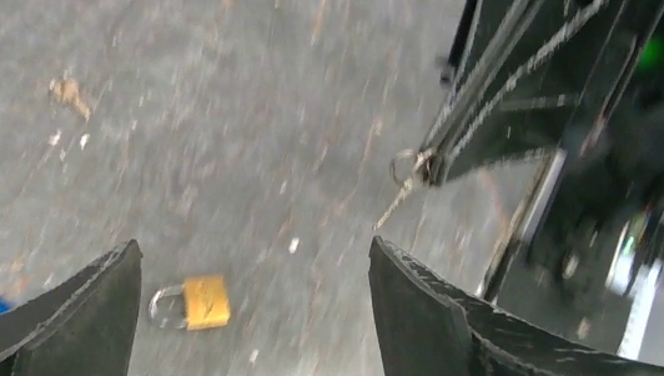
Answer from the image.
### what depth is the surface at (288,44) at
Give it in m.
0.562 metres or so.

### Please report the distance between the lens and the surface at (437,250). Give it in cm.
That's 49.0 centimetres.

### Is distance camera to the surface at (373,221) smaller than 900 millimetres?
Yes

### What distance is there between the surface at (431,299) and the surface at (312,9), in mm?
Around 541 millimetres.

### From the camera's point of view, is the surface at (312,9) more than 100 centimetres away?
No

